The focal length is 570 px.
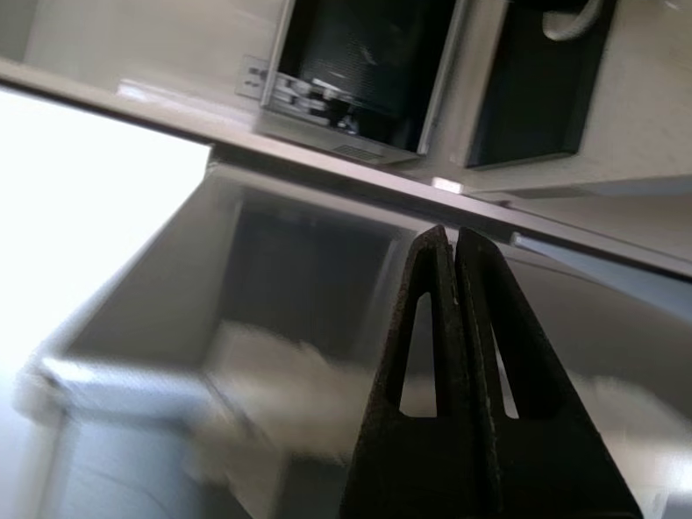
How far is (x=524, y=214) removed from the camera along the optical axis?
0.770 m

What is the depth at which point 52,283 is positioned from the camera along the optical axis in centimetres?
63.3

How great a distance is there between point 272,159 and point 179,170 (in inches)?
4.12

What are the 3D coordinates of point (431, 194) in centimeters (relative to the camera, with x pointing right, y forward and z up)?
(11.4, 73.2, 8.6)

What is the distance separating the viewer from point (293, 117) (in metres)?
0.862

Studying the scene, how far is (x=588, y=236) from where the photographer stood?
804 millimetres

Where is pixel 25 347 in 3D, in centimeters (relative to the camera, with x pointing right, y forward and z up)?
(-33.6, 63.3, -9.3)

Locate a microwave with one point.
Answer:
(368,43)

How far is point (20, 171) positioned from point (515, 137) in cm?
55.2

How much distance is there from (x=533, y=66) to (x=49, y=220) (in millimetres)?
576

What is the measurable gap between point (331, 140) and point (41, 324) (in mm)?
471

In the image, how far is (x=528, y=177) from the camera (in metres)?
0.647

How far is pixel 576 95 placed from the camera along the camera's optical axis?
57.9 centimetres

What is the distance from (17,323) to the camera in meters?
0.626

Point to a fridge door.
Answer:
(263, 296)

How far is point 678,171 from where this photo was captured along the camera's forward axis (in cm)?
41.9
